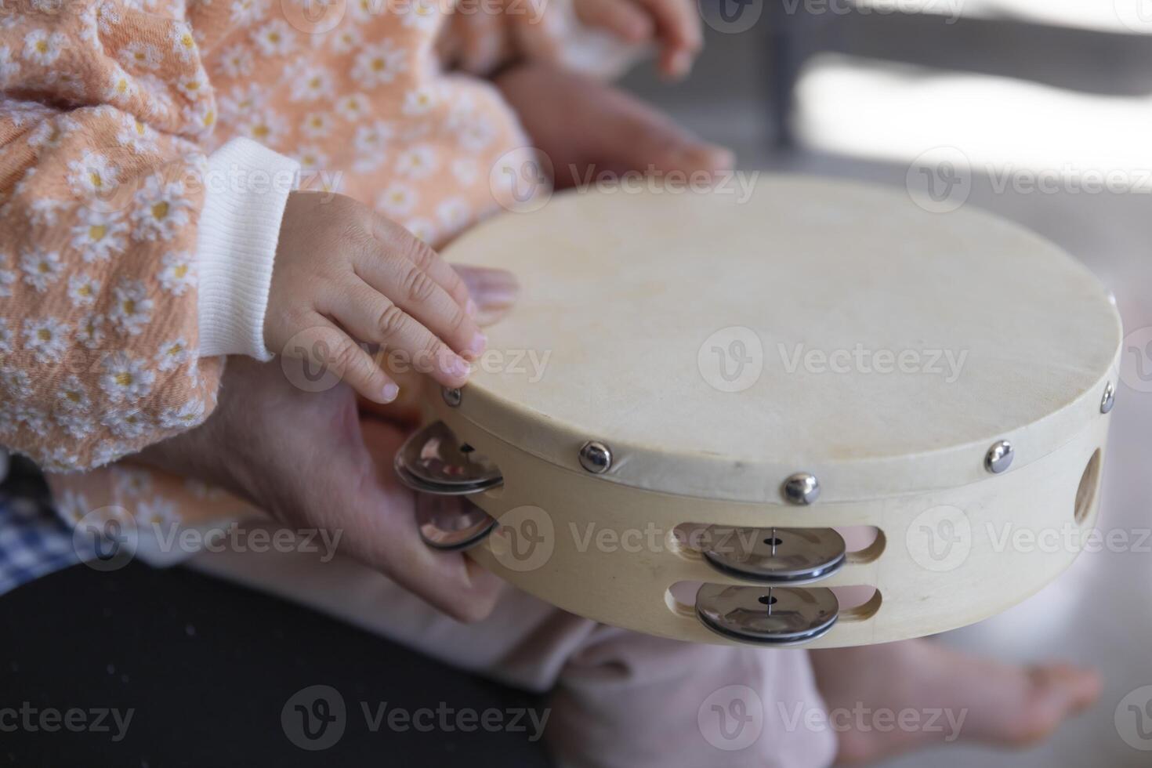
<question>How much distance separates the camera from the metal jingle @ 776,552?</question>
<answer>472 mm</answer>
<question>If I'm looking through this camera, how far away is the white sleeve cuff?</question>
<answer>489 mm</answer>
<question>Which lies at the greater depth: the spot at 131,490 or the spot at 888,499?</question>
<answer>the spot at 131,490</answer>
